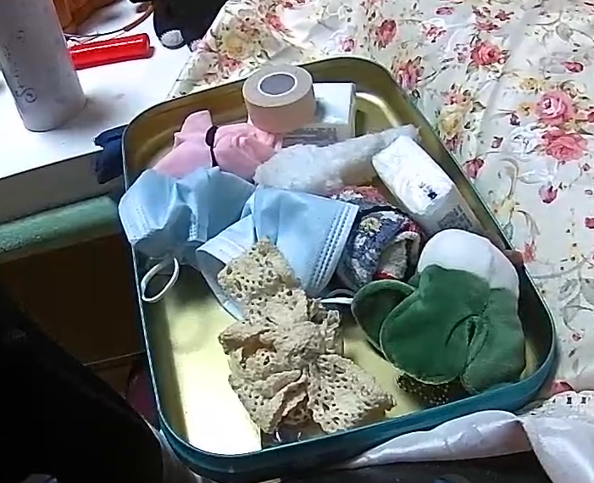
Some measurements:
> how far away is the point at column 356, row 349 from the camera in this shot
0.316 m
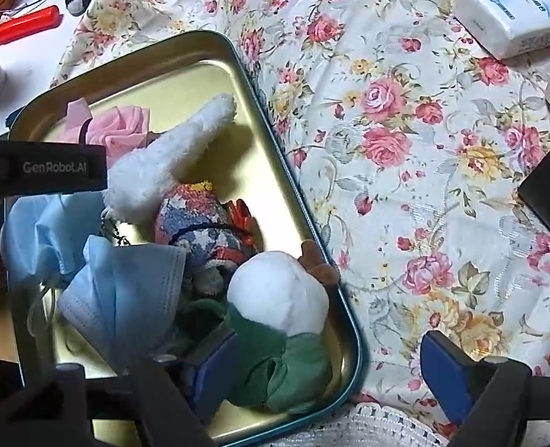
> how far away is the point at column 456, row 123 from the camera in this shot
0.222 m
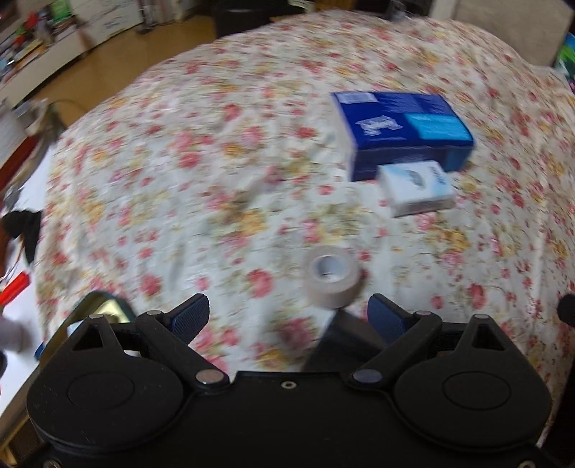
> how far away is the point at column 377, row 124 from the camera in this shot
0.235 m
